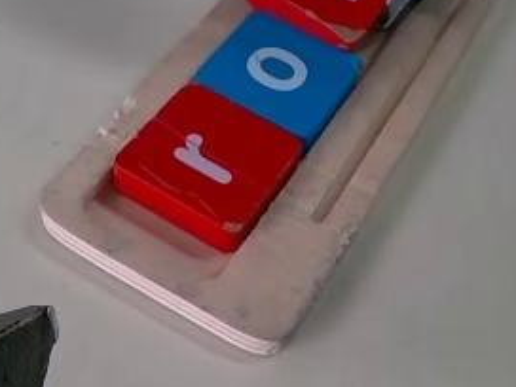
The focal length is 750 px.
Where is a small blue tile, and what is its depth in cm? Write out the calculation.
Location: (272, 67)
Edges: (229, 40), (337, 107)
Apparent size = √((337 - 229)² + (107 - 40)²) = 127 px
True size ≈ 3.0 cm
Distance = focal length · true size / apparent size = 750 · 3.0 / 127 = 17.7 cm
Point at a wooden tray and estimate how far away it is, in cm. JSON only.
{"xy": [251, 294], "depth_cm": 15.0}
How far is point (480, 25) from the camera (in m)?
0.20
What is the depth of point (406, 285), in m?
0.16
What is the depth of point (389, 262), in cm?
16.5
